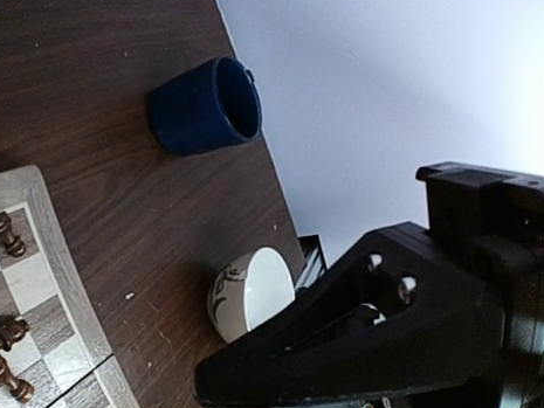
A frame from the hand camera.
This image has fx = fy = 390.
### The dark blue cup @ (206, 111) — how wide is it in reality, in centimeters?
roughly 8.2 centimeters

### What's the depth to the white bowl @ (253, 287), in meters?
roughly 0.384 meters

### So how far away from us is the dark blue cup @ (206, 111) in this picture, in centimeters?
roughly 34.2 centimeters

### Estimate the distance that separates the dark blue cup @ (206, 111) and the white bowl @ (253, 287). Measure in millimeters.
roughly 173 millimeters

